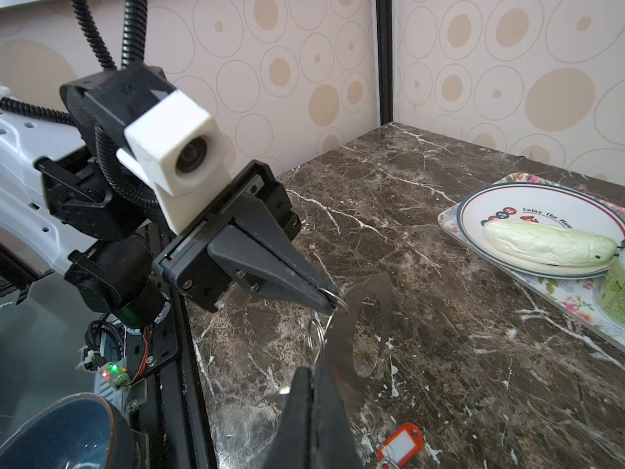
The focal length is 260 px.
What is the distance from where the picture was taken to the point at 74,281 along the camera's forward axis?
329 millimetres

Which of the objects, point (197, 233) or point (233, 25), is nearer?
point (197, 233)

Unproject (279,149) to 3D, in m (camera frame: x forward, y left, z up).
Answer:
(0.749, 0.093, 0.229)

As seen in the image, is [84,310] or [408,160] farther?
[408,160]

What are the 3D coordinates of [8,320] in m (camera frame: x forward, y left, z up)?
(0.504, 0.580, -0.153)

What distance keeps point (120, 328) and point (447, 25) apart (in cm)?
88.0

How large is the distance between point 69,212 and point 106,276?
114 millimetres

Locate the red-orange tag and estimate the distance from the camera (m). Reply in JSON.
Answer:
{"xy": [399, 444], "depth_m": 0.253}

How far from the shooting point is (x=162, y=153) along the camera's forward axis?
0.103 metres

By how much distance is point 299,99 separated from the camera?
2.340ft

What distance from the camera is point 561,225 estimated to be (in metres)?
0.386

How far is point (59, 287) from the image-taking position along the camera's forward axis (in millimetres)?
544

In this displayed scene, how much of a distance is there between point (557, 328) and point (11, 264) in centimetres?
95.1

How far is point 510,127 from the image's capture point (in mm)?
578

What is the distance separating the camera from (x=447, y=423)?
0.258 m

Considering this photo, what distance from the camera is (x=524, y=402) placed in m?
0.257

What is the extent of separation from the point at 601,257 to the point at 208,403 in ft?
1.616

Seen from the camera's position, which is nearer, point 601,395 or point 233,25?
point 601,395
